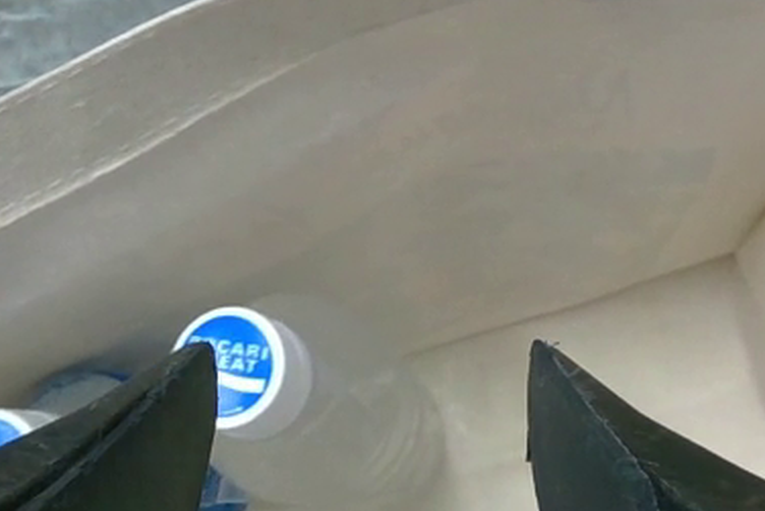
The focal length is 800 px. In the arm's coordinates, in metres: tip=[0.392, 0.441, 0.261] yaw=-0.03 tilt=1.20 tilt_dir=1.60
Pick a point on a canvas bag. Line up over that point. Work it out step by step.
Canvas bag: pixel (743, 194)
Going straight down, the gripper lands at: (468, 460)
Error right in the image ≈ 0.109 m
Error up in the image ≈ 0.086 m
Image right, in the arm's axes = (cos(yaw), sin(yaw)) = (cos(-0.03), sin(-0.03)) = (1.000, -0.030)
Image up, in the arm's axes = (-sin(yaw), cos(yaw)) = (0.030, 1.000)
Move = error right · image right + error up · image up = 0.109 · (1.000, -0.030) + 0.086 · (0.030, 1.000) = (0.112, 0.083) m
Target = tip + move = (0.392, 0.441) + (0.112, 0.083) = (0.504, 0.524) m
Distance to move = √(0.112² + 0.083²) = 0.139 m
Lined up already (within 0.02 m)? 0.139 ≥ 0.02, so no
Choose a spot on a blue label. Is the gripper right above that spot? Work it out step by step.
Blue label: pixel (243, 349)
Going straight down, the gripper lands at: (468, 460)
Error right in the image ≈ -0.037 m
Error up in the image ≈ 0.010 m
Image right, in the arm's axes = (cos(yaw), sin(yaw)) = (cos(-0.03), sin(-0.03)) = (1.000, -0.030)
Image up, in the arm's axes = (-sin(yaw), cos(yaw)) = (0.030, 1.000)
Move = error right · image right + error up · image up = -0.037 · (1.000, -0.030) + 0.010 · (0.030, 1.000) = (-0.037, 0.011) m
Target = tip + move = (0.392, 0.441) + (-0.037, 0.011) = (0.355, 0.452) m
Distance to move = √((-0.037)² + 0.011²) = 0.039 m
Lined up (within 0.02 m)? 0.039 ≥ 0.02, so no
